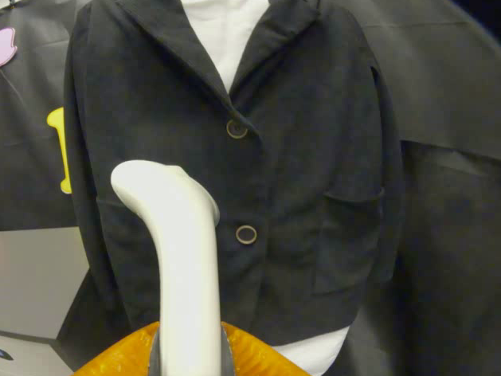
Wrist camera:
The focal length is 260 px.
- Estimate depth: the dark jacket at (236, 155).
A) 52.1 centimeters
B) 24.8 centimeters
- B
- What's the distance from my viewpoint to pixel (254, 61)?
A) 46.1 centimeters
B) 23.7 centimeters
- B
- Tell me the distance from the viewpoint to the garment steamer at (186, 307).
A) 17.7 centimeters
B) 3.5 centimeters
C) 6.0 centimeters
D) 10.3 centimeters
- D
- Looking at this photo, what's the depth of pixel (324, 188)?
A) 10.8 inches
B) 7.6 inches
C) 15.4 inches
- A
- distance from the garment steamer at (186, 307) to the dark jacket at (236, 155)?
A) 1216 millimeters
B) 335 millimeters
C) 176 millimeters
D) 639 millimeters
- C
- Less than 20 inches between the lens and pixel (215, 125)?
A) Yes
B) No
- A
